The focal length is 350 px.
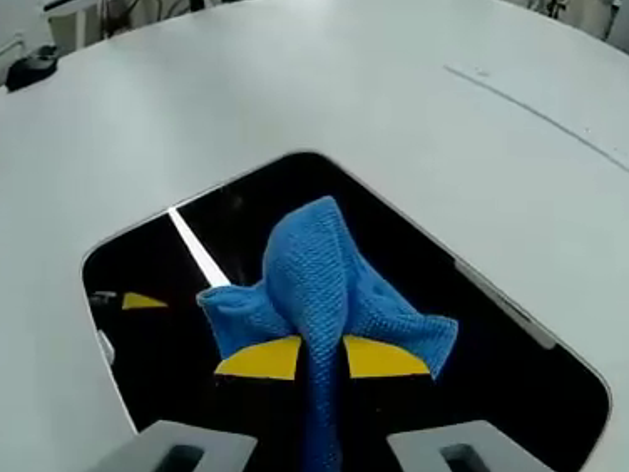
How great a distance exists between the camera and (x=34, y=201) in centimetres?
19.7

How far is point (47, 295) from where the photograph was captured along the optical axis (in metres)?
0.150

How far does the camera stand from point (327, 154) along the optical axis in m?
0.225

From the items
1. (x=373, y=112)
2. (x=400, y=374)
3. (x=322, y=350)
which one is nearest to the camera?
(x=400, y=374)

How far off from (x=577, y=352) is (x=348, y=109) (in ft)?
0.764

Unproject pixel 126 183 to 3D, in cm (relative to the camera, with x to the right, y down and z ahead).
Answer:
(-12.5, -3.1, 20.9)

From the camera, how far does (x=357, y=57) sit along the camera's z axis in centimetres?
34.1

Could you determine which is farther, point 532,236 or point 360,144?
point 360,144

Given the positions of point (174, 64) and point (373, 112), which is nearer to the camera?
point (373, 112)

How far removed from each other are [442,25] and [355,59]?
0.764ft

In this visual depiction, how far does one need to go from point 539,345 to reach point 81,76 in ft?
1.722

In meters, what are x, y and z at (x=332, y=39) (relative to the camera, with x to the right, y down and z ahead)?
(0.023, -0.240, 0.384)

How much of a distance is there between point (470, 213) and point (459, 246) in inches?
1.10

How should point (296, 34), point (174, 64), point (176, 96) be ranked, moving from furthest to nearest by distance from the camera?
point (296, 34)
point (174, 64)
point (176, 96)

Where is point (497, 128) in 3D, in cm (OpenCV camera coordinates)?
(15.2, -8.3, 25.2)

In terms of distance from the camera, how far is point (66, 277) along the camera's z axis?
15.9 cm

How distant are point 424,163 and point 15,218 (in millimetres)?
290

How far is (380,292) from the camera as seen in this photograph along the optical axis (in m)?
0.131

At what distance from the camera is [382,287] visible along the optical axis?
0.133m

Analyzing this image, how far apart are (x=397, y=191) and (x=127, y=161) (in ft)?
0.613

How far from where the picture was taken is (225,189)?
199 mm

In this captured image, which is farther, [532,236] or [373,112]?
[373,112]

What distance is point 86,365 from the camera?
0.129 metres
